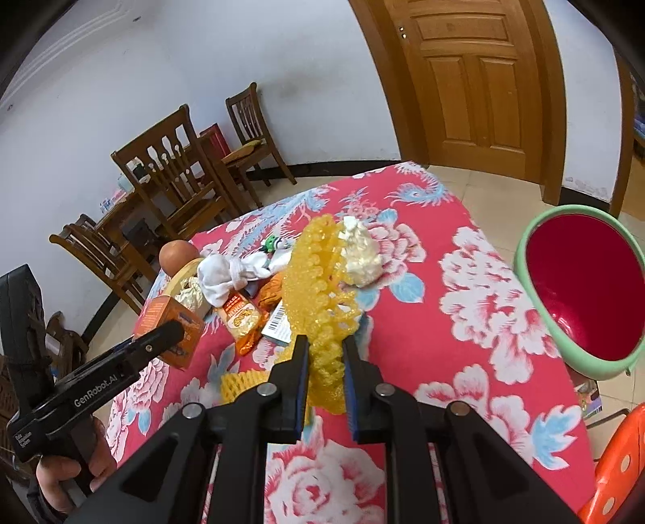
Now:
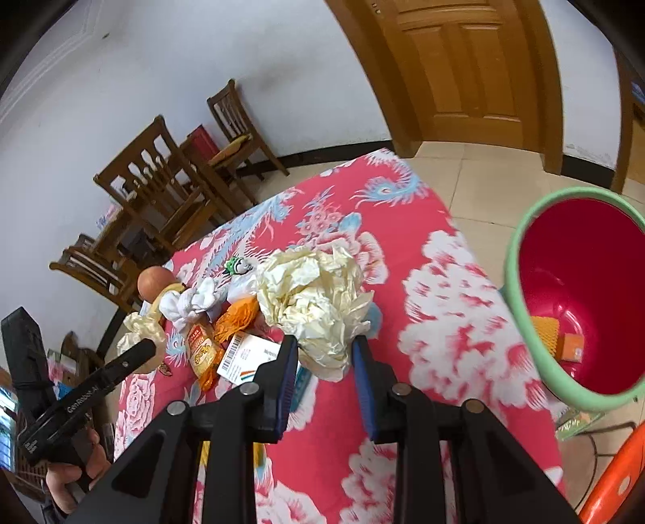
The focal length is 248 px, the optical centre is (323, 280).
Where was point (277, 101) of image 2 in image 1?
[295, 110]
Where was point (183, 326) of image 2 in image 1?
[226, 291]
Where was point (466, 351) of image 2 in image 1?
[494, 313]
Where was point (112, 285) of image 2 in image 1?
[108, 269]
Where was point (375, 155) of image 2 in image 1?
[403, 166]
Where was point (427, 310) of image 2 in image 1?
[461, 282]
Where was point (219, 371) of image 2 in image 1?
[264, 332]
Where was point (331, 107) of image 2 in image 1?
[347, 122]
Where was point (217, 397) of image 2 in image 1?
[254, 362]
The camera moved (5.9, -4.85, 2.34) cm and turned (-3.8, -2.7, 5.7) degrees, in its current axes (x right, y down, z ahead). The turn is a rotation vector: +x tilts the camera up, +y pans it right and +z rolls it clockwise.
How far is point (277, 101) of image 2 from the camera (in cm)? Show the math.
Match in image 1: (295, 110)
Lens distortion: too large to triangulate
Depth: about 134.5 cm
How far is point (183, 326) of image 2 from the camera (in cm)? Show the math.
Match in image 1: (226, 291)
Lens distortion: too large to triangulate
Depth: about 24.7 cm
